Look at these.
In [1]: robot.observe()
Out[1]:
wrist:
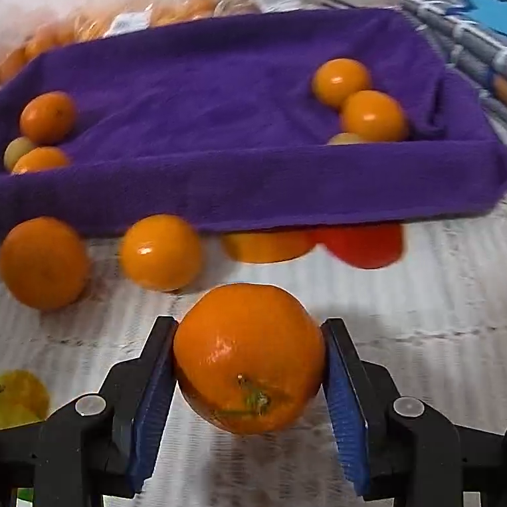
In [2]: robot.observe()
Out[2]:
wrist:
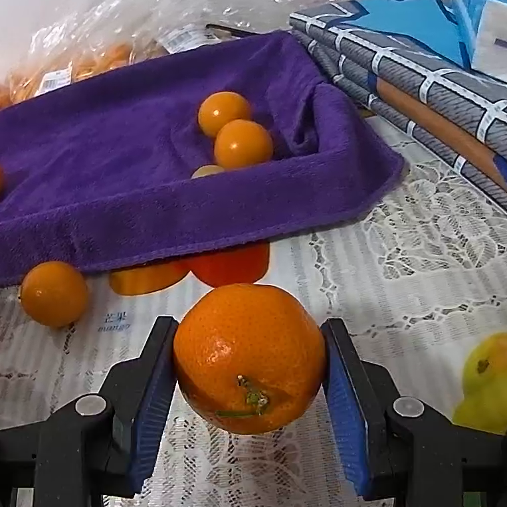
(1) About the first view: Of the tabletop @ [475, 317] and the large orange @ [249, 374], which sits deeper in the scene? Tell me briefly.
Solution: The more distant is the tabletop.
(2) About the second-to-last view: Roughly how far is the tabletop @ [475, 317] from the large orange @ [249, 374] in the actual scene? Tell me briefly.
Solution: Close to 4in.
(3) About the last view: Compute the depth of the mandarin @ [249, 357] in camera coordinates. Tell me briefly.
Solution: It's roughly 4in from the lens.
